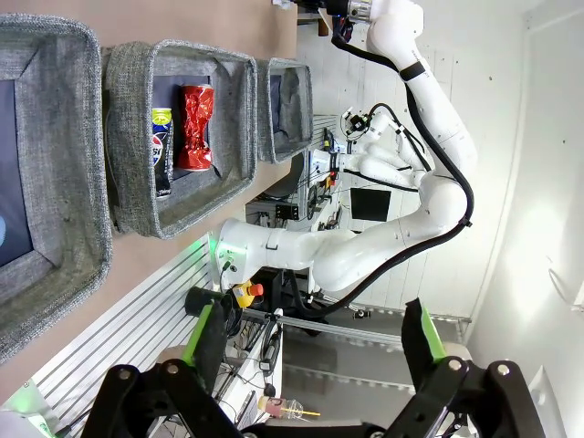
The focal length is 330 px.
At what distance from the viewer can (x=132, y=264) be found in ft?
1.345

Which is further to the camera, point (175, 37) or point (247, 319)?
point (247, 319)

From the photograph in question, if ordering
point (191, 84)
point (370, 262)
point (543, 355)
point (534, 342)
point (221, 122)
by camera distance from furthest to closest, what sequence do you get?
1. point (534, 342)
2. point (543, 355)
3. point (370, 262)
4. point (221, 122)
5. point (191, 84)

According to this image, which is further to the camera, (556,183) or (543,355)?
(556,183)

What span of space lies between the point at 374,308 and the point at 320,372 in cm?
129.0

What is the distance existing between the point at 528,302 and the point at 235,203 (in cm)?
281.8

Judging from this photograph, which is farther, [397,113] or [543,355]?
[397,113]

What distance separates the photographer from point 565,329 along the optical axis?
5.442ft

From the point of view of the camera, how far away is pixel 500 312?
2919mm

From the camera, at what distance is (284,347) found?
11.904ft

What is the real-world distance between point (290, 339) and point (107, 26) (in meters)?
3.819

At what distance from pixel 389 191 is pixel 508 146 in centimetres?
161.3

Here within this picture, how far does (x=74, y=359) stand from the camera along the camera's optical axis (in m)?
0.450

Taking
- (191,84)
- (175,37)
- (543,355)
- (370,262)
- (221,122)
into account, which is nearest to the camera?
(175,37)

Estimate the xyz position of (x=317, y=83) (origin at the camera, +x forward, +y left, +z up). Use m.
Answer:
(3.328, -0.242, 1.511)

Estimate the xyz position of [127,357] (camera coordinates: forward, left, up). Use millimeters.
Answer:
(594, 351, -279)

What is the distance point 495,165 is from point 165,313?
11.361ft

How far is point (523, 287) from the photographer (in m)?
2.484

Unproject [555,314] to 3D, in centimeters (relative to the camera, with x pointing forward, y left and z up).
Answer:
(184.8, -194.2, -67.0)

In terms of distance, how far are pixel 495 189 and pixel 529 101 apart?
3.390ft

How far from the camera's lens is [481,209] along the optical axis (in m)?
3.256

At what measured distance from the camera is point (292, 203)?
2.043 meters

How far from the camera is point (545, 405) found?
1639 mm
